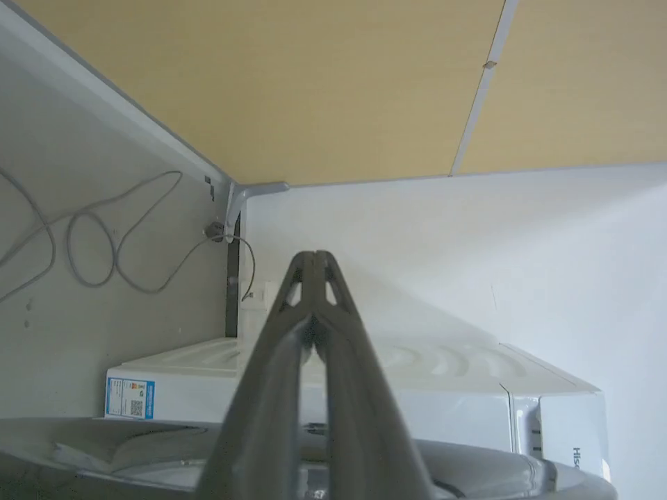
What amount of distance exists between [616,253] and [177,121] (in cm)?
118.5

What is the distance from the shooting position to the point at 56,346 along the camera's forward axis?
1.842 feet

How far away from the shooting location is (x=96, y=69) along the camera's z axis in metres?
0.558

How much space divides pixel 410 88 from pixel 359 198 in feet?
1.816

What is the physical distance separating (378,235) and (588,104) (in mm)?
627

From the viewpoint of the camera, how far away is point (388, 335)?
1.067m

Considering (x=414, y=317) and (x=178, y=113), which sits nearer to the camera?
(x=178, y=113)

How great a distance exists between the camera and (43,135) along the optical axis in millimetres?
547

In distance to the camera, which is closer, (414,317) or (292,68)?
(292,68)

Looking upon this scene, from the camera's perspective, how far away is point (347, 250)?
1128 mm

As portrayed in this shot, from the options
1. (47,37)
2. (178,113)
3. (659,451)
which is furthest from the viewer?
(659,451)

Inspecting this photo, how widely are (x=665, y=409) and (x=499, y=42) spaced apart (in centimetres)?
102.6

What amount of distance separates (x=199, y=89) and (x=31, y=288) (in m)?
0.441

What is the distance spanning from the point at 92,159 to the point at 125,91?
0.492 ft

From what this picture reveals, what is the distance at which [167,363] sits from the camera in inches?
28.40

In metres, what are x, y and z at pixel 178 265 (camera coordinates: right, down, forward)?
(-0.411, 0.042, 0.881)

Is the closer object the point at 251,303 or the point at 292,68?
the point at 292,68

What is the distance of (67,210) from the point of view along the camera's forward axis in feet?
1.940

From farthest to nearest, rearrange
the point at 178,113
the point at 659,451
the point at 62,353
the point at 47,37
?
the point at 659,451
the point at 178,113
the point at 62,353
the point at 47,37

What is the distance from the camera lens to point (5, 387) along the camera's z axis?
47.8cm

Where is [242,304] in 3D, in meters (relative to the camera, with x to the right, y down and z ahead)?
(-0.313, 0.189, 1.163)

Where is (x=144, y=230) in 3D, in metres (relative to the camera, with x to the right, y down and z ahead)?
(-0.442, -0.044, 0.771)

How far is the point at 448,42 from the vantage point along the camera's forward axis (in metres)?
0.501
